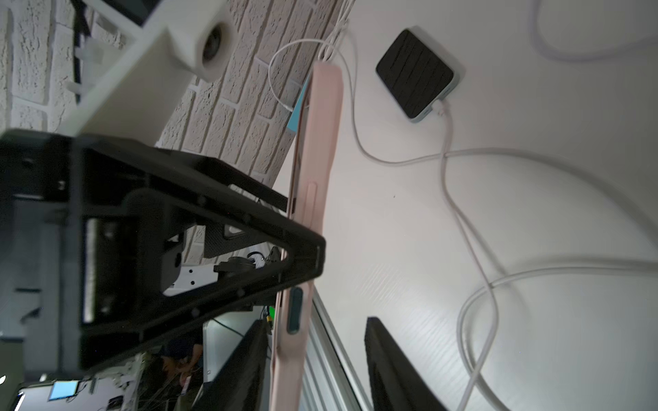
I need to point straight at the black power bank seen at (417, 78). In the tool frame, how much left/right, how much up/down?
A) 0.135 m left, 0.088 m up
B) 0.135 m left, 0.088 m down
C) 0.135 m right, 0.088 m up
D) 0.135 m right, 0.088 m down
C)
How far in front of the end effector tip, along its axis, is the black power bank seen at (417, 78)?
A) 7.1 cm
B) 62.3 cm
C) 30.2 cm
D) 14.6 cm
C)
